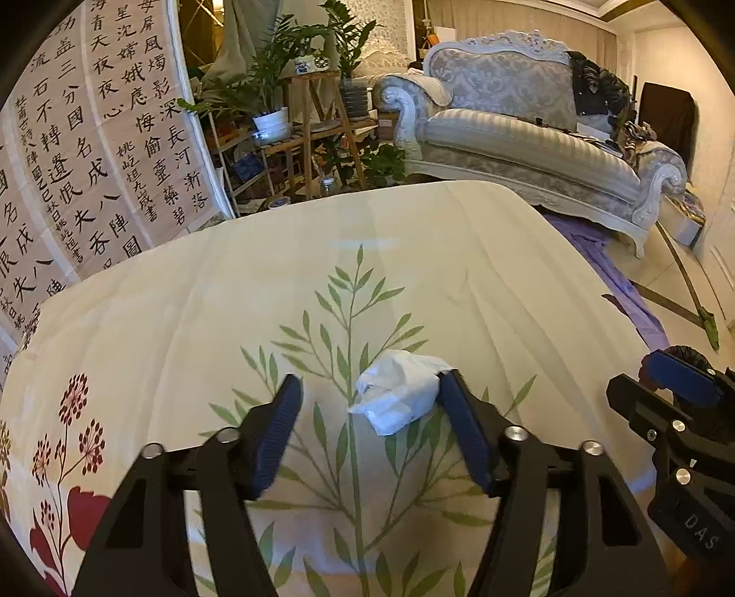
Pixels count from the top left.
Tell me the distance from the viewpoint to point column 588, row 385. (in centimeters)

11.7 cm.

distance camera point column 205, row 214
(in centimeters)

89.4 cm.

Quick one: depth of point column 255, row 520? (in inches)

3.6 in.

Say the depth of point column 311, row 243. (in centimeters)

21.9 cm.

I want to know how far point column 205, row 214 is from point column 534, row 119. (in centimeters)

188.1 cm.

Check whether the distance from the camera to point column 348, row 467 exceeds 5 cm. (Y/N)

Y.

